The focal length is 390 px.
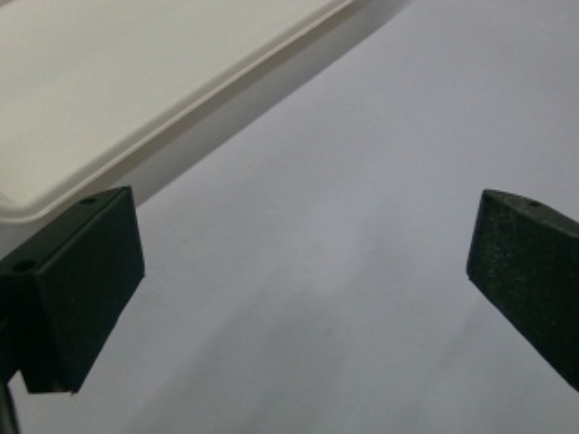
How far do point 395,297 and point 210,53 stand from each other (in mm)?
162

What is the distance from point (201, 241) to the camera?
6.14 inches

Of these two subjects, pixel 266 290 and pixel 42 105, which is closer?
pixel 266 290

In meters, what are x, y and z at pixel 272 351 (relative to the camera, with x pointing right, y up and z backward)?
(-0.006, -0.046, -0.133)

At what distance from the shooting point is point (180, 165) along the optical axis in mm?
176

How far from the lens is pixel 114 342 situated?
136 millimetres

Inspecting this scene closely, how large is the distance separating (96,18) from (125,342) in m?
0.205

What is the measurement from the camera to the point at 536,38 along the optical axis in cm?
21.6

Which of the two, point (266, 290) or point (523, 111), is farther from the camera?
point (523, 111)

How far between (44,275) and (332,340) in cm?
9.5

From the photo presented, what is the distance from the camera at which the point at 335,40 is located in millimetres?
220

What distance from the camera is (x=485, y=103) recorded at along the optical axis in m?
0.191

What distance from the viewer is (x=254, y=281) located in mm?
146

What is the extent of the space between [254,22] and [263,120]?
3.10 inches

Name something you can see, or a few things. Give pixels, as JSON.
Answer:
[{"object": "white plastic bin", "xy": [167, 136]}]

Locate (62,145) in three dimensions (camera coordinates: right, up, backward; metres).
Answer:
(-0.108, 0.034, -0.184)

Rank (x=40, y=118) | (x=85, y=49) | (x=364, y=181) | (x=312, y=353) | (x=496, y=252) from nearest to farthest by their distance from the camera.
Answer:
(x=496, y=252), (x=312, y=353), (x=364, y=181), (x=40, y=118), (x=85, y=49)

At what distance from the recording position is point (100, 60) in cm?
21.6
